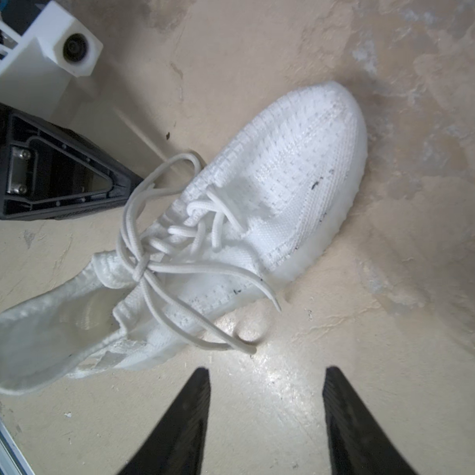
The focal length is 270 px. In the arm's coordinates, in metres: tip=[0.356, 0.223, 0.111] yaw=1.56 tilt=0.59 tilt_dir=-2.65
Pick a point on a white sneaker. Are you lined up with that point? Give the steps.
White sneaker: at (185, 271)
Where the gripper would land: (306, 317)
Error right in the image ≈ -0.058 m
Error up in the image ≈ 0.033 m
Image right, in the arm's axes = (cos(yaw), sin(yaw)) = (cos(1.56), sin(1.56)) = (0.011, 1.000)
Image up, in the arm's axes = (-sin(yaw), cos(yaw)) = (-1.000, 0.011)
Move = error right × image right + error up × image up = -0.058 × (0.011, 1.000) + 0.033 × (-1.000, 0.011) = (-0.034, -0.058) m
New position = tip + move = (0.356, 0.223) + (-0.034, -0.058) = (0.322, 0.165) m
Distance to move = √((-0.034)² + (-0.058)²) = 0.067 m
Lined up (within 0.02 m)? 0.067 ≥ 0.02, so no
